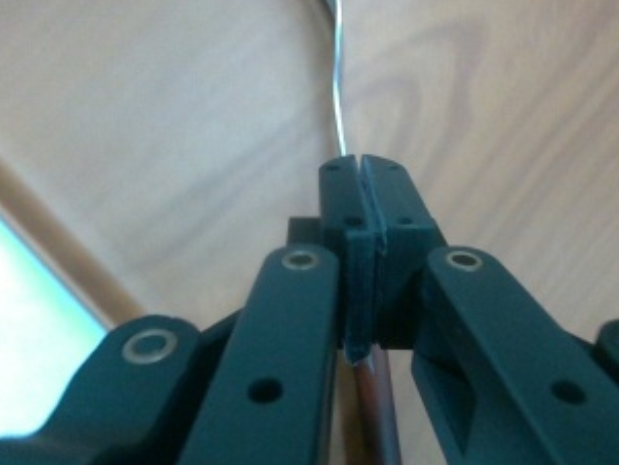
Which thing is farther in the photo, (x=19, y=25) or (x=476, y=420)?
(x=19, y=25)

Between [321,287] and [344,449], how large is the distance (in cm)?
7.8

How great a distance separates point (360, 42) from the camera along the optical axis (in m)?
0.150

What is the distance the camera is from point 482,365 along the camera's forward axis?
61mm

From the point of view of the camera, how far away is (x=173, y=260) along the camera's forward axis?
0.135 meters

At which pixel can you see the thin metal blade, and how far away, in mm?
[338,83], 147 mm

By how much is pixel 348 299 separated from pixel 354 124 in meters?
0.077

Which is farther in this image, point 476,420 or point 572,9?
point 572,9

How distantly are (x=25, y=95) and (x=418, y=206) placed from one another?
119mm

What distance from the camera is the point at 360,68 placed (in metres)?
0.149

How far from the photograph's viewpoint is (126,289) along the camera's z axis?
0.132 meters

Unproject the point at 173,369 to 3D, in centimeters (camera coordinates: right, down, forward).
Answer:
(-1.8, 1.8, 6.1)

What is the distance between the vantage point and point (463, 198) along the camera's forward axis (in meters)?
0.149

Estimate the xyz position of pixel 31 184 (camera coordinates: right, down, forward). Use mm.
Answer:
(-80, -14, 131)

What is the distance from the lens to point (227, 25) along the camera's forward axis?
14.4 cm

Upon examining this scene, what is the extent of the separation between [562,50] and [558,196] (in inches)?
2.16

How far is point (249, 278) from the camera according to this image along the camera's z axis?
13.7 cm
